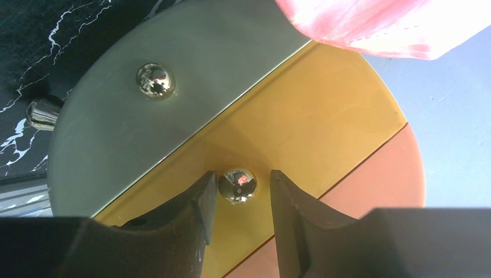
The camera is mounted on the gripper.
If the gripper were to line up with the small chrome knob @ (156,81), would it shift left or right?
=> Left
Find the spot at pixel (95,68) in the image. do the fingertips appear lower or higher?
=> Lower
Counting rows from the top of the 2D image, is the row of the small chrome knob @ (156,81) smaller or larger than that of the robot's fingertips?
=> Smaller
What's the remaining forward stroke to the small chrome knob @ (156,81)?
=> 36 mm
